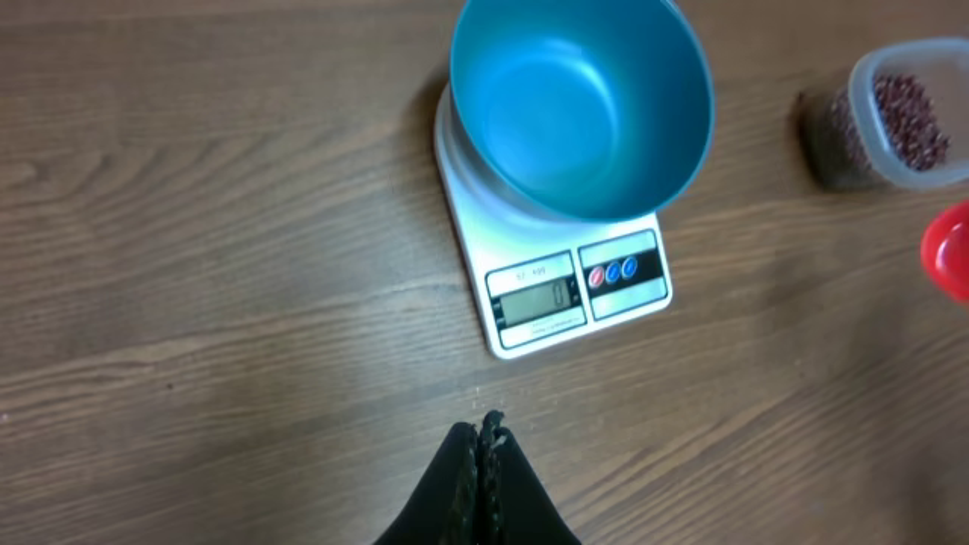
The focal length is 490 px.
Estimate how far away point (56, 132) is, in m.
0.30
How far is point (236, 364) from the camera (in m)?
0.31
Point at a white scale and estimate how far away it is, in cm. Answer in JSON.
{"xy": [570, 277], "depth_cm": 35.3}
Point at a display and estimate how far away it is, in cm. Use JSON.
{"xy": [536, 302], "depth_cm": 34.5}
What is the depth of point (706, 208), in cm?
41.9
